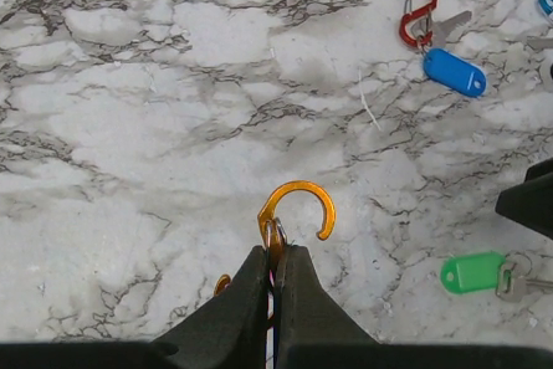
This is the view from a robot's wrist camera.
Vertical direction in the photo, the green plastic tag to the blue-tagged key: up.
In image terms, the vertical direction the red clip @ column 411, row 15 must move to reach the blue-tagged key is down.
For the red clip to be centred across the width of the image, it must move to the left.
